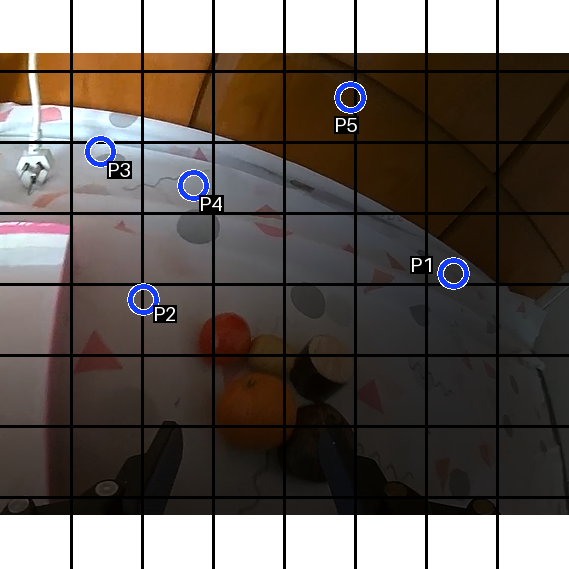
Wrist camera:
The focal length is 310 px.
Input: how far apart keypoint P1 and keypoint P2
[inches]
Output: ~16.8 in
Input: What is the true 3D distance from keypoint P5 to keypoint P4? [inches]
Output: ~8.0 in
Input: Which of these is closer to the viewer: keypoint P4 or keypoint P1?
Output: keypoint P4
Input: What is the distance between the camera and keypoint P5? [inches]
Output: ~12.0 in
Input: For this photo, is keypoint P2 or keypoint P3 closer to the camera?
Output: keypoint P2
